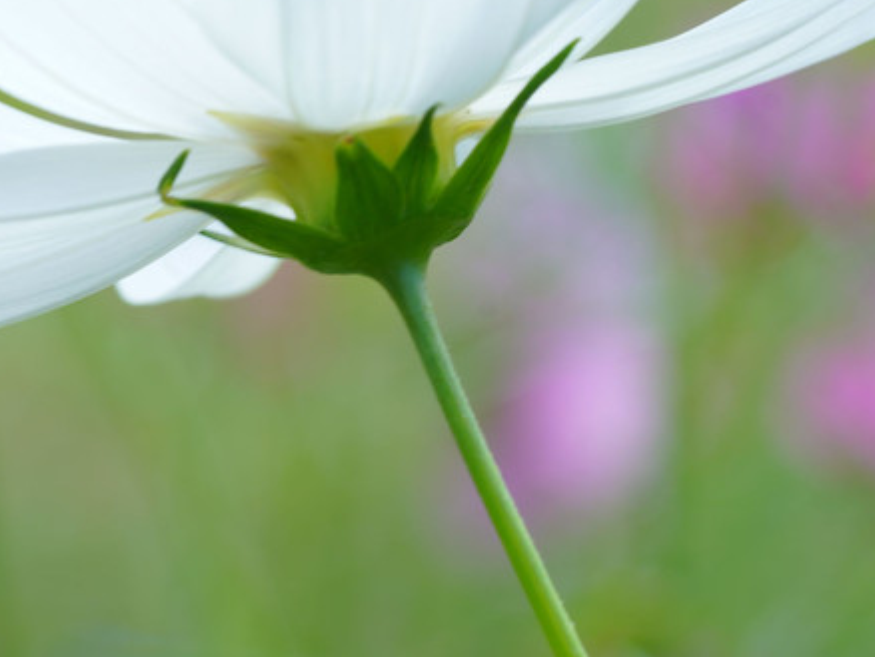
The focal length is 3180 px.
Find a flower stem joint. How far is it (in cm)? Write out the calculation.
Pixel: (374, 196)
Edges: (166, 204), (570, 54)
Size in pixels = √((570 − 166)² + (204 − 54)²) = 431 px
Real size ≈ 2.6 cm
Depth = focal length × real size / size in pixels = 3180 × 2.6 / 431 = 19.2 cm
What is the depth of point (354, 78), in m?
0.190
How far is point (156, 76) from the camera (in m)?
0.194
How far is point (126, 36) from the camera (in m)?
0.192
